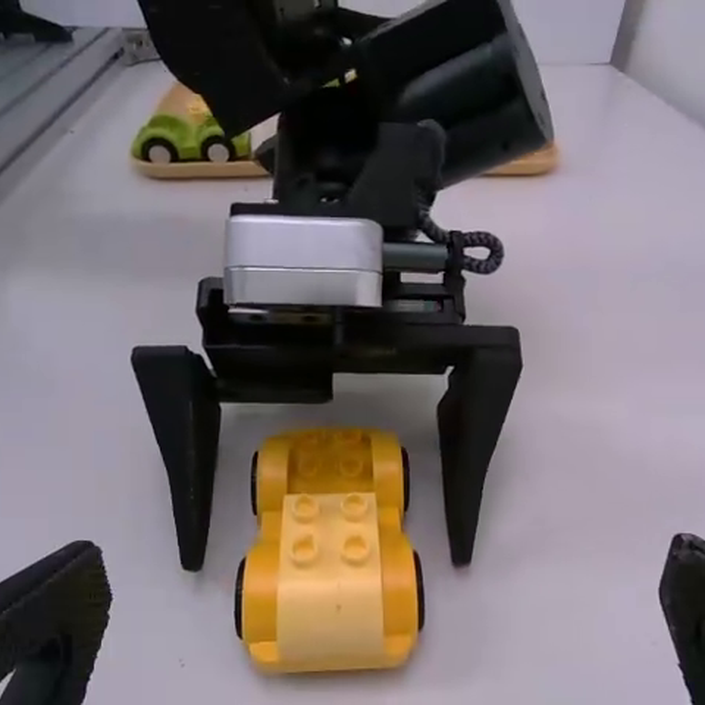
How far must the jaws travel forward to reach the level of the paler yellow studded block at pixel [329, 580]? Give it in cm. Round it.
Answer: 6 cm from the fingertips.
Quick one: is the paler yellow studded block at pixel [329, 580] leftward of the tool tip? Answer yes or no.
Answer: Yes
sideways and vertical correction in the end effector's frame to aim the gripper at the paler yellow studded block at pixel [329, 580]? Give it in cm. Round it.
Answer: Shift 2 cm left and 7 cm down.
